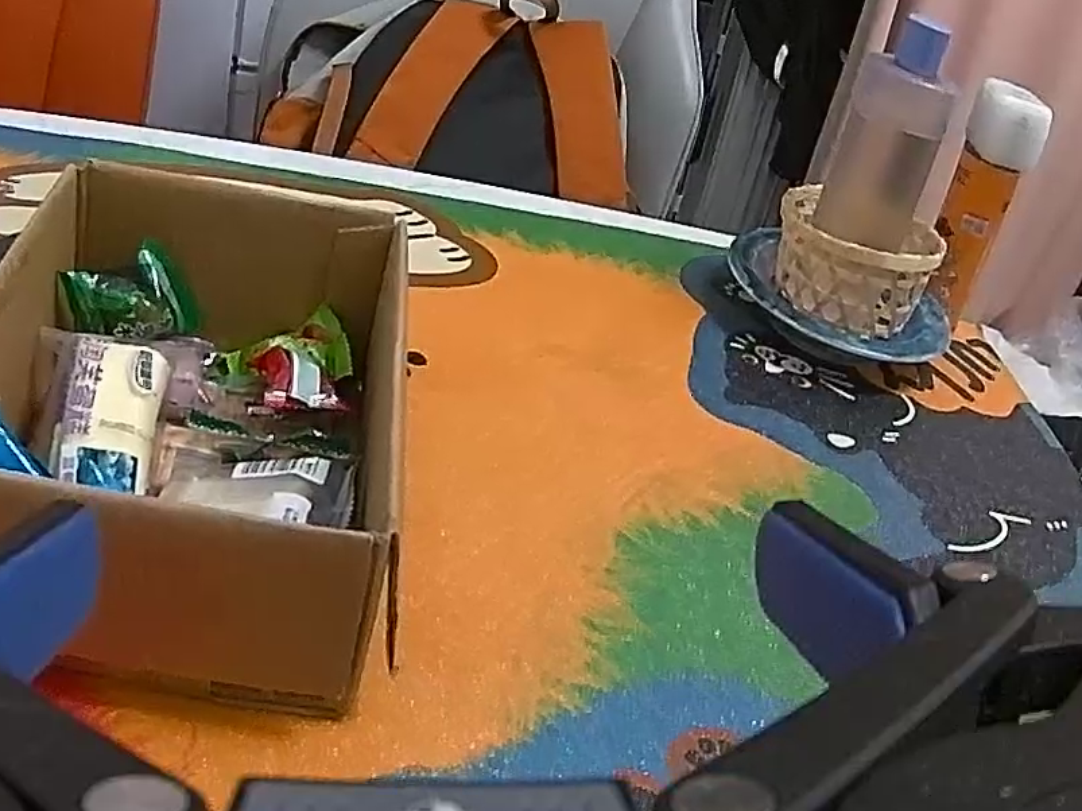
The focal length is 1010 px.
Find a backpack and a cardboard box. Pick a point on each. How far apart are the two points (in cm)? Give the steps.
Backpack: pixel (443, 86), depth ≈ 97.0 cm
Cardboard box: pixel (235, 609), depth ≈ 29.1 cm
Gap in the image plane ≈ 29.2 cm
Depth gap = 97.0 - 29.1 = 67.9 cm
Total distance = √(gap in the image plane² + depth gap²) = √(29.2² + 67.9²) = 73.9 cm
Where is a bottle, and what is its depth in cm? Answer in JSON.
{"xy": [894, 135], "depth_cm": 55.8}
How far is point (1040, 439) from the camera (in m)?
0.575
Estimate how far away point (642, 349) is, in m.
0.590
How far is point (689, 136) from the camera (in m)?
0.990
